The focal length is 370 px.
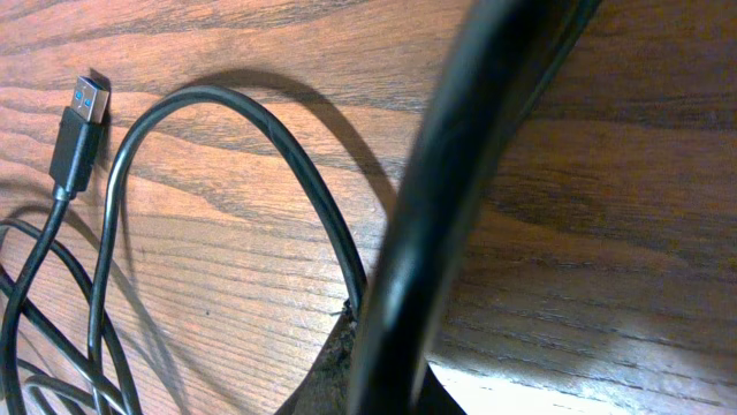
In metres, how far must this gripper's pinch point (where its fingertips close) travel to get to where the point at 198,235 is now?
0.068

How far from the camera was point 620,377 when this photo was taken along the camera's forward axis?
72 millimetres

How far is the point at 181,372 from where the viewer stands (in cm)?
15.6

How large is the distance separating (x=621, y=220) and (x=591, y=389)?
36 mm

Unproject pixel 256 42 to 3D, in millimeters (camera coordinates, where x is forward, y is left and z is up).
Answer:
(92, 27, 41)

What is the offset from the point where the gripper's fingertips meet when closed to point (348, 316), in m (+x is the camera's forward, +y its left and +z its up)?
(0.001, 0.004, 0.007)

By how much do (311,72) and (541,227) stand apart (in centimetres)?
6.0

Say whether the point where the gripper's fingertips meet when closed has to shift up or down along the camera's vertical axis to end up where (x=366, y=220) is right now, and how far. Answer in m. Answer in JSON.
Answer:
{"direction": "up", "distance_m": 0.031}

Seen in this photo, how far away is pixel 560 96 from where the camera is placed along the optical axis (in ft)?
0.212

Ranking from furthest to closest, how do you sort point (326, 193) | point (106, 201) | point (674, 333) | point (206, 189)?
1. point (106, 201)
2. point (206, 189)
3. point (326, 193)
4. point (674, 333)

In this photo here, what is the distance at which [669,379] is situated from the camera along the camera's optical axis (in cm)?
6.8

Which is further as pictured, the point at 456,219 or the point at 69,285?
the point at 69,285

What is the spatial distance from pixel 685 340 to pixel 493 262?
3.5 centimetres

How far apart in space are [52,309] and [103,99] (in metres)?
0.150

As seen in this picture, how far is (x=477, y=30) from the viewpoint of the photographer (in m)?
0.065

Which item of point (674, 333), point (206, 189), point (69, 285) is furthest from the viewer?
point (69, 285)

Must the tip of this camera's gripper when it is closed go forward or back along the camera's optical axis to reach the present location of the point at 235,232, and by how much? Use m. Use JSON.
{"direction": "forward", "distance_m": 0.020}

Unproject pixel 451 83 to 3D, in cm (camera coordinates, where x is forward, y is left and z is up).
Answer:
(6.9, -1.6, 2.3)

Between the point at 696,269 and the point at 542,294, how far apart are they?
0.025 metres

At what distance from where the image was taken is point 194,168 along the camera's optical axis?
0.383 ft

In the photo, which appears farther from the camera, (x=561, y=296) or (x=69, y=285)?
(x=69, y=285)

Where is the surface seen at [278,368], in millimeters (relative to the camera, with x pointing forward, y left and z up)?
(123, 29, -54)

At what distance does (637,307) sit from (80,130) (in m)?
0.171

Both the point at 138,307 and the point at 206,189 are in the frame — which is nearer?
the point at 206,189

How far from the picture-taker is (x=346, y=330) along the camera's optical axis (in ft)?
0.283

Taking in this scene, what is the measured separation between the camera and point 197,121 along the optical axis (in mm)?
110

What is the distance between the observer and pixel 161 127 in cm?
11.9
